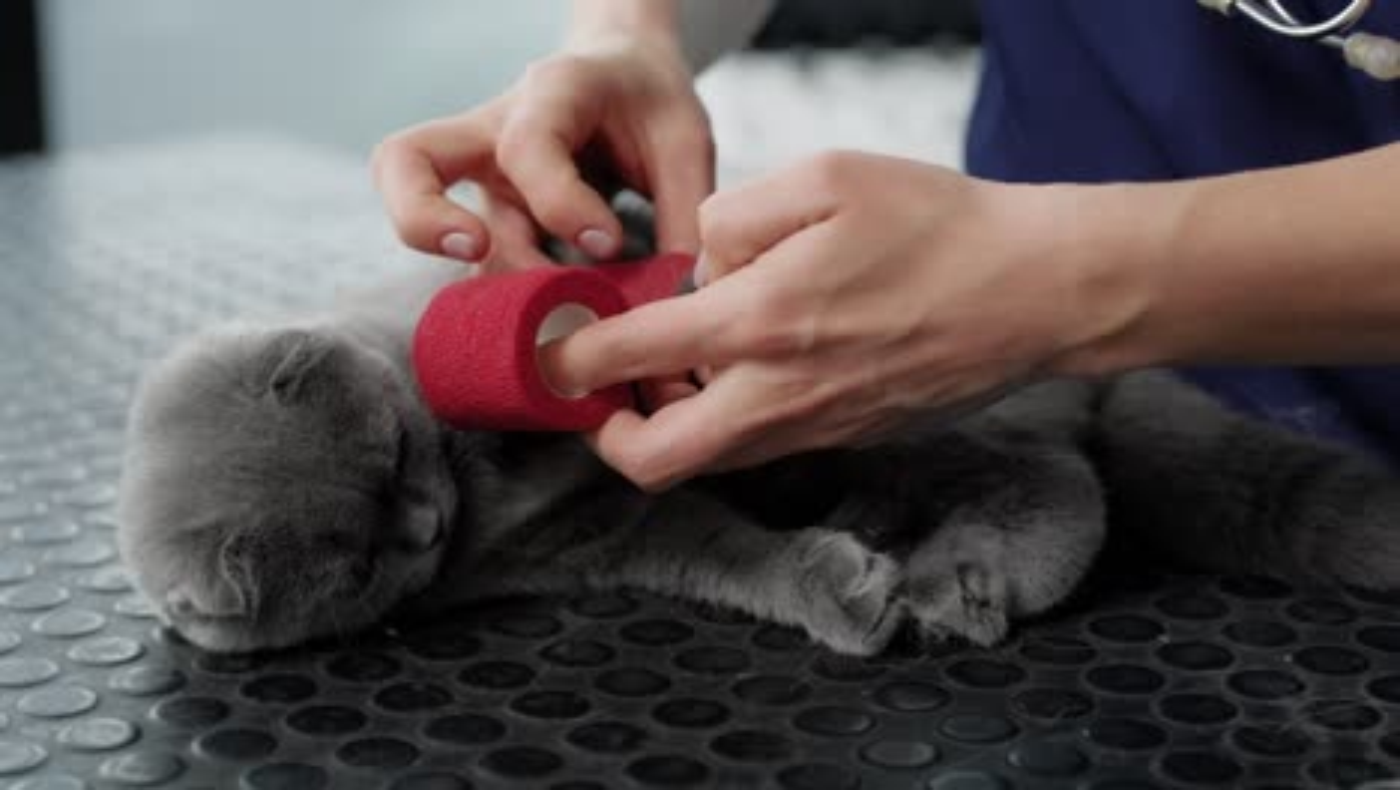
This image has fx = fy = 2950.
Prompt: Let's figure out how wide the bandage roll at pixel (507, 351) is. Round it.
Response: I'd say 5 cm.

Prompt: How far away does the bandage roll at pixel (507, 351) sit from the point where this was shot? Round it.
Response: Around 83 cm.

